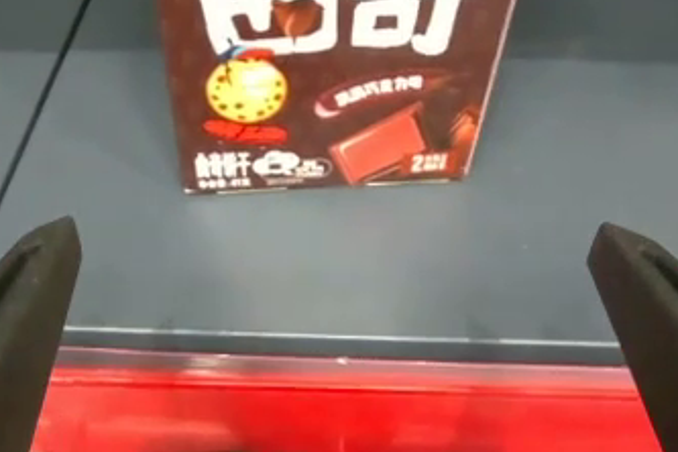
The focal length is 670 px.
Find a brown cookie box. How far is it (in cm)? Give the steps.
Pixel: (379, 31)
Edge pixels: (163, 44), (501, 44)
Apparent size = 501 - 163 = 338 px
Actual size ≈ 9.1 cm
Distance from the camera = focal length · actual size / apparent size = 670 · 9.1 / 338 = 18.0 cm
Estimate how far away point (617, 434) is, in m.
0.177
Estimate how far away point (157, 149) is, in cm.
22.8
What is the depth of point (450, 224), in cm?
20.5
